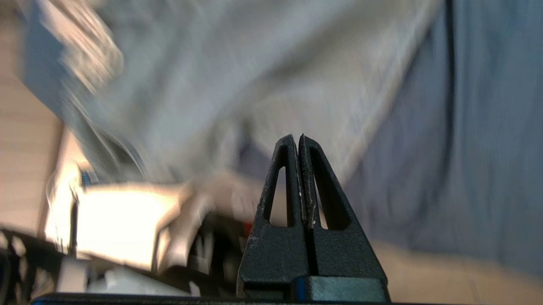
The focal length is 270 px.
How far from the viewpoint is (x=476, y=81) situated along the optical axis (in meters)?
0.247

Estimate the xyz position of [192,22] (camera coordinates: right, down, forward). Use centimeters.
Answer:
(-10.0, -15.4, 32.5)

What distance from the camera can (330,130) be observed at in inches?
11.41

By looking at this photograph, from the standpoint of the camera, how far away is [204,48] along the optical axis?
1.063 ft

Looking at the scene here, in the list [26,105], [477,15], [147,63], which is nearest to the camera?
[477,15]

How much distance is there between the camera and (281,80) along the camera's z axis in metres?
0.299

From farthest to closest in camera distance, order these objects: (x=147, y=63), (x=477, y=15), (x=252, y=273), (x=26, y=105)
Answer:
(x=26, y=105) > (x=147, y=63) > (x=477, y=15) > (x=252, y=273)

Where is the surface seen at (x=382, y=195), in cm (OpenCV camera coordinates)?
(11.5, 4.8, 29.1)

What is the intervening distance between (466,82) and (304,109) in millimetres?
152

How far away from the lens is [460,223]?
0.263 metres

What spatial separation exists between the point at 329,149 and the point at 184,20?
9.15 inches

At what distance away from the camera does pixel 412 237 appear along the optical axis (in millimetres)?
300

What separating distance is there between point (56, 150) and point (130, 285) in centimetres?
146.7

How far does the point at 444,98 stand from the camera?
10.15 inches

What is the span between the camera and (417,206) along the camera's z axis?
0.924 ft

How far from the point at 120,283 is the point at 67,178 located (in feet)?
4.470

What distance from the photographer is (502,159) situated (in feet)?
0.800

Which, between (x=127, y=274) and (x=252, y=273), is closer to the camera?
(x=252, y=273)

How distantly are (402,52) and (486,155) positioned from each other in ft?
0.404

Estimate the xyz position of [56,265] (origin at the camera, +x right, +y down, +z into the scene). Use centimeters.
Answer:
(-37.4, 19.8, 45.5)

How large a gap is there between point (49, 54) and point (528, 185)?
2.214 ft

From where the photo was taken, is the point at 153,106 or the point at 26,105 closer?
the point at 153,106

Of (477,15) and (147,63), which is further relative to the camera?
(147,63)
